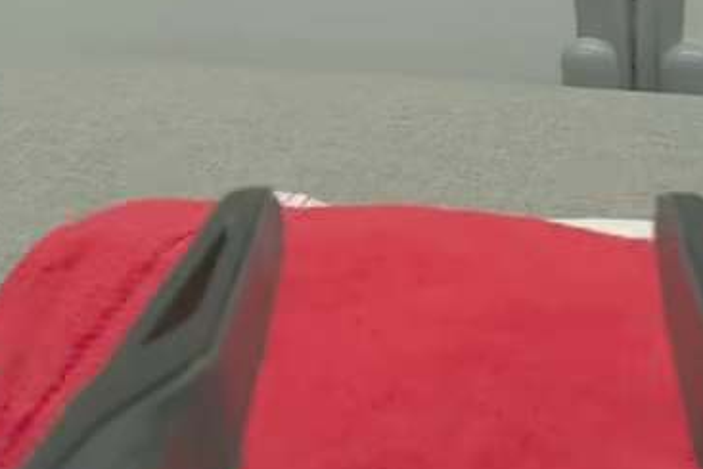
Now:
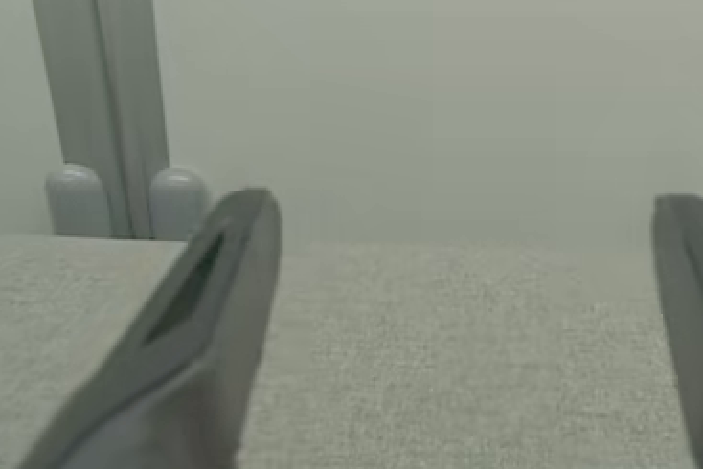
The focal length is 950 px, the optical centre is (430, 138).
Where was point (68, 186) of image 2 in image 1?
[582, 59]
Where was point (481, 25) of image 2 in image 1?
out of view
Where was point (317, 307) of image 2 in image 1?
out of view
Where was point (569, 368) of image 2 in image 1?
out of view
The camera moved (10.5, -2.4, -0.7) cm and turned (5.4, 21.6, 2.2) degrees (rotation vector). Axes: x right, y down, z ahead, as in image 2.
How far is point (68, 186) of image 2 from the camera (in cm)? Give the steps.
Match in image 1: (582, 59)
Lens distortion: small
Corrected for the turn = (582, 59) rotated by (-5.4, -21.6, -2.2) degrees = (218, 151)
Disparity in x = 218 - 68 = 150 px
Pixels from centre = 218 - 430 = -212 px
Depth = (focal length * move right - pixels from centre * move ahead) / disparity = (950 * 10.5 - (-212) * (-0.7)) / 150 = (9975 - 148.4) / 150 = 9826.6 / 150 = 65.5 cm
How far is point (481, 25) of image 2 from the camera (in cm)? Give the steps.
Match in image 1: out of view, so can't triangulate
Depth ≈ 61.9 cm
